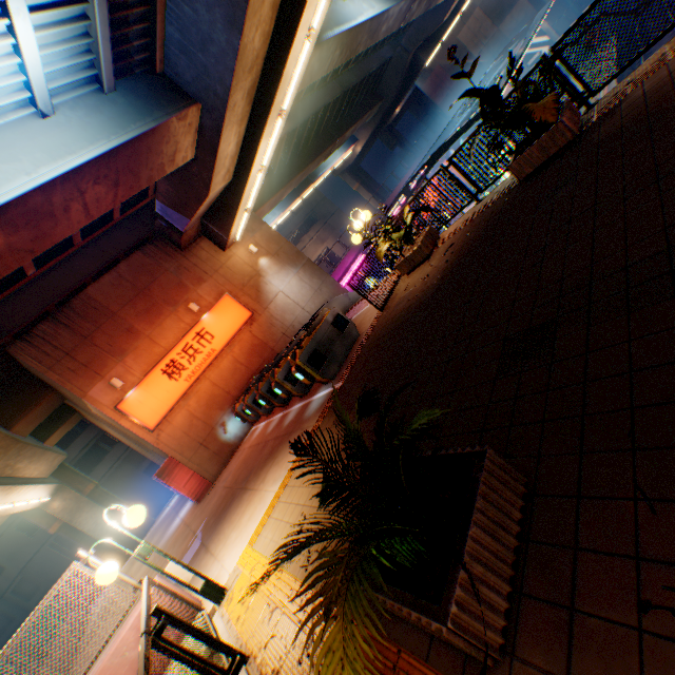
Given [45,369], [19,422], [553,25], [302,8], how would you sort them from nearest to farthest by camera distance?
[302,8], [45,369], [19,422], [553,25]

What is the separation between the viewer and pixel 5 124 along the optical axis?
7.25 meters

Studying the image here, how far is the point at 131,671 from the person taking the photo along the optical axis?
5062 millimetres

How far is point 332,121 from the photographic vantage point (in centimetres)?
3094

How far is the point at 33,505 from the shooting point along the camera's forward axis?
1875 centimetres

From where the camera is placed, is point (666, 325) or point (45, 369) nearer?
point (666, 325)

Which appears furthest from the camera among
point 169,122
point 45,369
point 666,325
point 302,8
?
point 45,369

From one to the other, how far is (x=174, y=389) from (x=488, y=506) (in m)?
14.0

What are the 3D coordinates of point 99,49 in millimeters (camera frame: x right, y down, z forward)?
(-5500, -6671, 7805)

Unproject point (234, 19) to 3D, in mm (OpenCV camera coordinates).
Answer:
(-2395, -7405, 7859)

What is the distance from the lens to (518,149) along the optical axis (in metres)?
6.26

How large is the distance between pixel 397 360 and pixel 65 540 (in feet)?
124

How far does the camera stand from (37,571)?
2725cm

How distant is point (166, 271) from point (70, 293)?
370 centimetres

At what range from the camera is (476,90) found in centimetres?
578

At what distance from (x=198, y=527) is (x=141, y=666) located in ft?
28.0

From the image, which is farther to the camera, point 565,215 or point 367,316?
point 367,316

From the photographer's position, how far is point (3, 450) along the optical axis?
41.2 feet

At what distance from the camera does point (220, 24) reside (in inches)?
318

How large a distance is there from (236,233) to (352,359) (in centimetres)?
1149

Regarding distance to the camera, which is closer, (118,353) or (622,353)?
(622,353)

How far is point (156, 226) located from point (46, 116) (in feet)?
26.9

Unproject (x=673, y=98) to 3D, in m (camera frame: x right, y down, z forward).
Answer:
(4.01, -2.85, 4.03)
